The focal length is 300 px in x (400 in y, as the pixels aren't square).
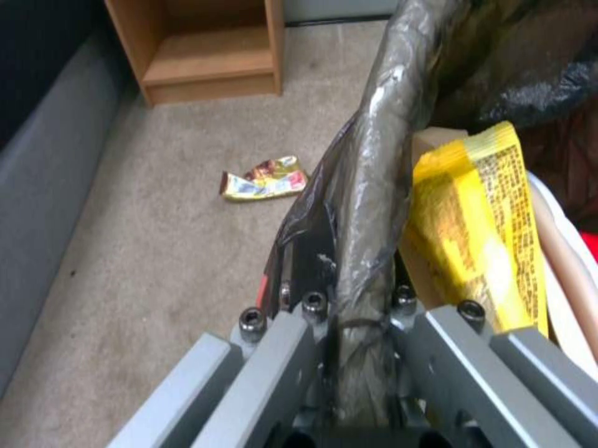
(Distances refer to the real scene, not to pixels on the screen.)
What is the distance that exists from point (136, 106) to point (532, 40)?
38.55 inches

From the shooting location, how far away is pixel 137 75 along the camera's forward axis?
82.6 cm

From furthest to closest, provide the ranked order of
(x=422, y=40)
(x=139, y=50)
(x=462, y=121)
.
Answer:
(x=139, y=50) > (x=462, y=121) > (x=422, y=40)

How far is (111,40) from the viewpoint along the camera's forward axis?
2.764 ft

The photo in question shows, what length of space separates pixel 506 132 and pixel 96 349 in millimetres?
641

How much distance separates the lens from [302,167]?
0.708 meters

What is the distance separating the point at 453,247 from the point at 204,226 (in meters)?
0.578

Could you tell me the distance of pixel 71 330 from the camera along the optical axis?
57.1 cm

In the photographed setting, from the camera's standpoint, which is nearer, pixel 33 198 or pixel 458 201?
pixel 458 201

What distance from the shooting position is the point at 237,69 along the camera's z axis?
0.828m

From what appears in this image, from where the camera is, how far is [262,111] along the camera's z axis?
0.835 m

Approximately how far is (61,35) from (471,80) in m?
0.800

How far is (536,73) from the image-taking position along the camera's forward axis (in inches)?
6.51

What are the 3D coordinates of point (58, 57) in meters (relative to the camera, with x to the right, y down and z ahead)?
(-0.501, -0.272, 0.633)

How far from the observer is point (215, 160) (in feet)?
2.486

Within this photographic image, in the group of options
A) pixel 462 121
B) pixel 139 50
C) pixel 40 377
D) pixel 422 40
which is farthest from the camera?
pixel 139 50

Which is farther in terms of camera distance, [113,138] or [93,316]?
[113,138]

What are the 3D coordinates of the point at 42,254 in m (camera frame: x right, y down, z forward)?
(-0.499, 0.035, 0.594)

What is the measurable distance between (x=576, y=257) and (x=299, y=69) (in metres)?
0.854

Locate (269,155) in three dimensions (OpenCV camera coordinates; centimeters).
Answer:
(-7.0, -13.5, 74.7)

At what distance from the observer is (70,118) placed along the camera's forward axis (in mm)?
673

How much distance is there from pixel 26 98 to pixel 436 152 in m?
0.710

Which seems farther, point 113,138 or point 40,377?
point 113,138
